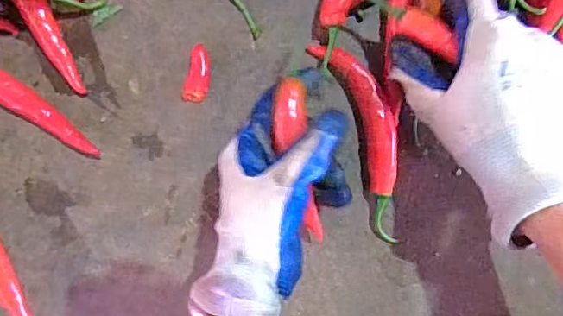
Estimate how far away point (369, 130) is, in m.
0.36
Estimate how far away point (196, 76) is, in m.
0.37
